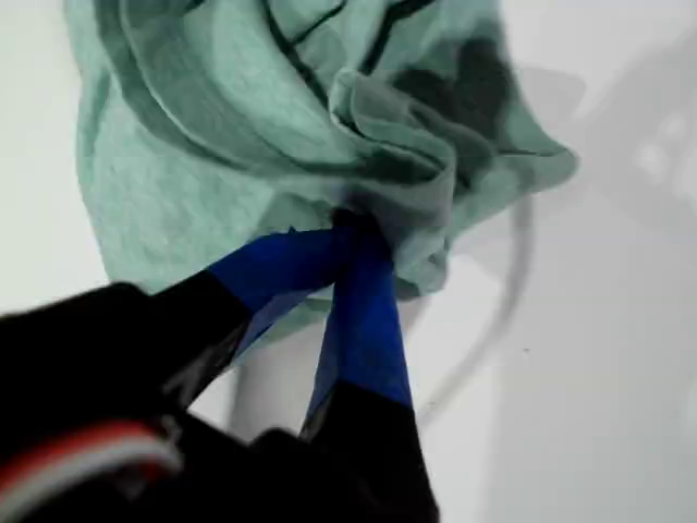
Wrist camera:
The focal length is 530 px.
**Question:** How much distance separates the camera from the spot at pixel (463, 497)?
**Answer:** 0.258 m

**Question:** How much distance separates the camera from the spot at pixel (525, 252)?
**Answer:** 0.244 m

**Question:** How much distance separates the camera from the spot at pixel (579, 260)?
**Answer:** 0.241 m

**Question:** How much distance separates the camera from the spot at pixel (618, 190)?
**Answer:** 0.235 m

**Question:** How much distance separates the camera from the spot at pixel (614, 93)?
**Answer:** 0.229 m

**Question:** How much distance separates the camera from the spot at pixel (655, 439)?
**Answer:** 0.246 m

